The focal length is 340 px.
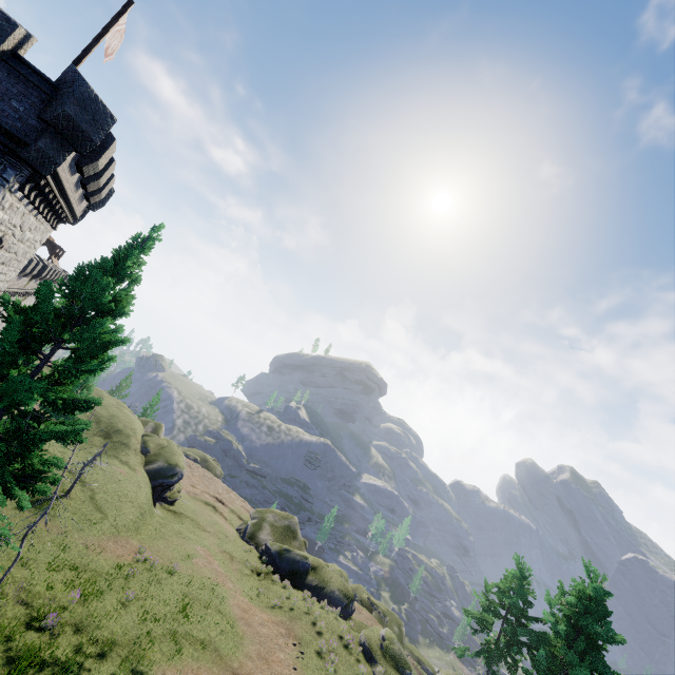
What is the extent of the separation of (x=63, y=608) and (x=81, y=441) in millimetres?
11390

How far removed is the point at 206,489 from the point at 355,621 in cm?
3875

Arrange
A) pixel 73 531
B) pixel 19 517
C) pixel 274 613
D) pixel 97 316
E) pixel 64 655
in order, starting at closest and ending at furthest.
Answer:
1. pixel 97 316
2. pixel 64 655
3. pixel 19 517
4. pixel 73 531
5. pixel 274 613

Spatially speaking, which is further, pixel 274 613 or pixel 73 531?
pixel 274 613

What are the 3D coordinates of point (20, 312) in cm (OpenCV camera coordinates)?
(-931, -73, 991)

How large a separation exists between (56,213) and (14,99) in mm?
7535

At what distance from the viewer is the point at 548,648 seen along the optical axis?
66.3ft

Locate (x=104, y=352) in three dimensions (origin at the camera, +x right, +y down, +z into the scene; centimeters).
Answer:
(-755, 50, 1096)

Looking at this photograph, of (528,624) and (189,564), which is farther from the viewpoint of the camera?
(189,564)

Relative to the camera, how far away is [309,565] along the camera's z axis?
35.0 meters

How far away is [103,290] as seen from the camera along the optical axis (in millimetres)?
10164

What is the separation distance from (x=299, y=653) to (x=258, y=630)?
122 inches

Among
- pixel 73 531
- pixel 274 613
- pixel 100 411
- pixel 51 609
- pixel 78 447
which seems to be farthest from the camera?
pixel 100 411

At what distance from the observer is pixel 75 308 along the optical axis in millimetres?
9914

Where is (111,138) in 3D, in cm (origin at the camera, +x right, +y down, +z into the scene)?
(-912, -802, 1361)

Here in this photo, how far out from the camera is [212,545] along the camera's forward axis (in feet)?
113

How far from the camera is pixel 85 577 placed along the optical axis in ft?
62.8

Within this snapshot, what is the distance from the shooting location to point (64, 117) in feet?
35.5

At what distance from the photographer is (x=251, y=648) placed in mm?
21000

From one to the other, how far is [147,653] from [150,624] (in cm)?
297

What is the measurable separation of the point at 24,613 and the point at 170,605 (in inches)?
337

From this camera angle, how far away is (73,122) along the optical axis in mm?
11062

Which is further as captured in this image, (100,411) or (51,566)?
(100,411)
